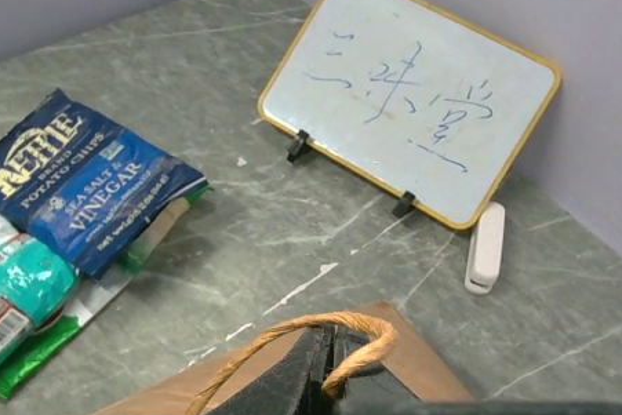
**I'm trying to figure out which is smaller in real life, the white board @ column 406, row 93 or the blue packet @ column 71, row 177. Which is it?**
The blue packet.

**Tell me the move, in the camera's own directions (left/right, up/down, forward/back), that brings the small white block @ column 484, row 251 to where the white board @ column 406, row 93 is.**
Left: 7.8 cm, up: 18.3 cm and forward: 5.2 cm.

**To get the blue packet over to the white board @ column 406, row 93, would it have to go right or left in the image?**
Right.

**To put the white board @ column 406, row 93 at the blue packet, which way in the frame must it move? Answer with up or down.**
Down.

